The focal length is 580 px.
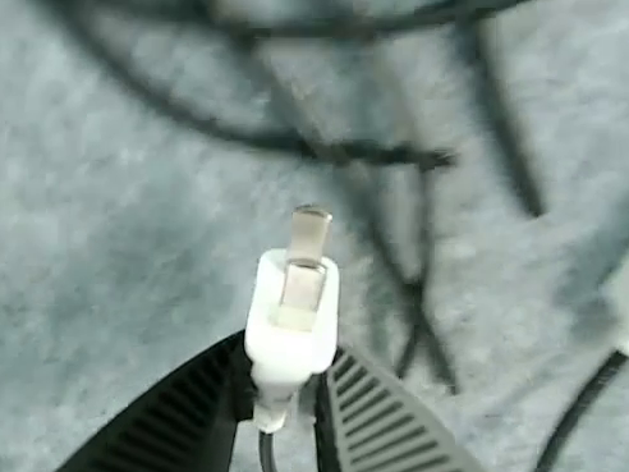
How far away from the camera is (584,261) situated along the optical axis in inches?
5.93

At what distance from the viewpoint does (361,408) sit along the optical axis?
0.098m

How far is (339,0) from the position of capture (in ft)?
0.365

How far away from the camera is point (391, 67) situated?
0.391 feet

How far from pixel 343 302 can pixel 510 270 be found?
0.142 feet

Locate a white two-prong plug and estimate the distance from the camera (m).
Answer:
(292, 308), 0.100 m

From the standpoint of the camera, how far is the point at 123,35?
0.110m

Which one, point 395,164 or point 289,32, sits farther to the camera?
point 395,164

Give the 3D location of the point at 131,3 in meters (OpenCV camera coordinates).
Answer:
(-0.031, -0.039, 0.098)

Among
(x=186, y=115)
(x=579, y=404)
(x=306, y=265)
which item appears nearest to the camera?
(x=306, y=265)

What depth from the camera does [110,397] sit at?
6.13 inches

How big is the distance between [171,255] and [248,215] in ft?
0.069

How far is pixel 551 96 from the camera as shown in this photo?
0.127 meters

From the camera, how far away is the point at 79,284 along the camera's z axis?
13.7cm

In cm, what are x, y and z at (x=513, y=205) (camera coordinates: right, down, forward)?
(4.7, -0.7, 13.9)

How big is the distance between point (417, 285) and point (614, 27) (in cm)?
6.9

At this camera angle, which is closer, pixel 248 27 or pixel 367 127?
pixel 248 27

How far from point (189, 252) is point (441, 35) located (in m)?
0.072
